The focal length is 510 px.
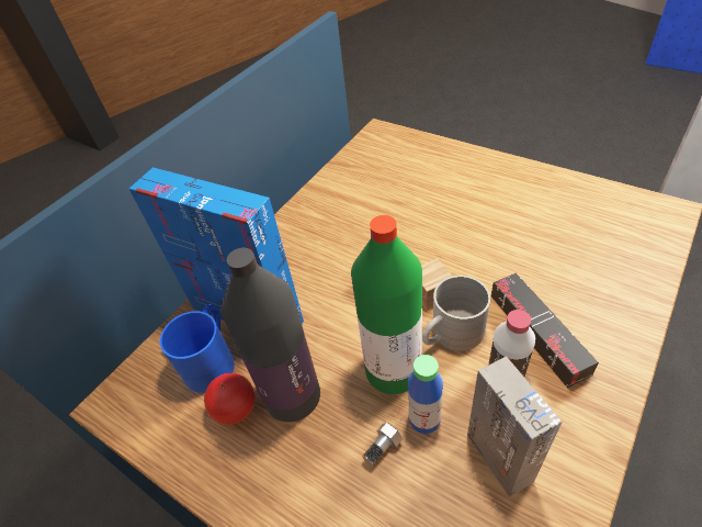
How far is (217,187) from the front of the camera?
0.695 meters

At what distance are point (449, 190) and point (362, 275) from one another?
0.534 meters

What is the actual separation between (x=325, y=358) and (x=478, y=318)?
0.826ft

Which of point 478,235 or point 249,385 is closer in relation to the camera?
point 249,385

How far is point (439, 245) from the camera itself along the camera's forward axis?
96.4 centimetres

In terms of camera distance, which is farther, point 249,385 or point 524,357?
point 249,385

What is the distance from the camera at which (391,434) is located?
2.268 ft

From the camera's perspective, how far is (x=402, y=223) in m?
1.015

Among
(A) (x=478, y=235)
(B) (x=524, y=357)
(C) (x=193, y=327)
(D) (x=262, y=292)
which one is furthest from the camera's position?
(A) (x=478, y=235)

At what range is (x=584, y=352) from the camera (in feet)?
2.421

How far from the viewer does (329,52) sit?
117.8cm

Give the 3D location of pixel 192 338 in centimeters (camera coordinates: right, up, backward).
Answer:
(-25.7, -12.2, -82.2)

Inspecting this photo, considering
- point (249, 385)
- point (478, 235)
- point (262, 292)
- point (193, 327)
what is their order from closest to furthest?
point (262, 292) → point (249, 385) → point (193, 327) → point (478, 235)

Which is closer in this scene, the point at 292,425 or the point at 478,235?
the point at 292,425

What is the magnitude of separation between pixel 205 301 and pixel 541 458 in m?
0.572

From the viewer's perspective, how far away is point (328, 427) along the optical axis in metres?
0.740

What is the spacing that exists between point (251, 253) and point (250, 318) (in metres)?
0.077

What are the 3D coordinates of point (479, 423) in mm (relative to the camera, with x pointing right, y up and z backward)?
(164, -203, -643)

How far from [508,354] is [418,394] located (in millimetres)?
142

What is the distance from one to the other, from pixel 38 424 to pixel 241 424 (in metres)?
1.413

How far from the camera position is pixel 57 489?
160.8cm

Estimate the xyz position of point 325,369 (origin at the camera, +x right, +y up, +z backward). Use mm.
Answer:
(-41, -169, -806)

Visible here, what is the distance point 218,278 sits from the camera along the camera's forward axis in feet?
2.578
